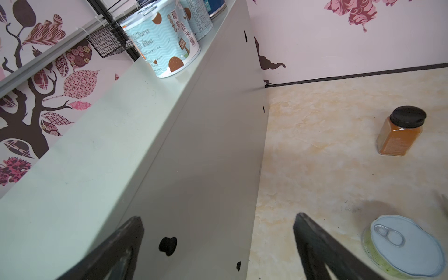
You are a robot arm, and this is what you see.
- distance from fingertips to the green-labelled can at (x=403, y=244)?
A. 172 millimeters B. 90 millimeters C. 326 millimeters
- C
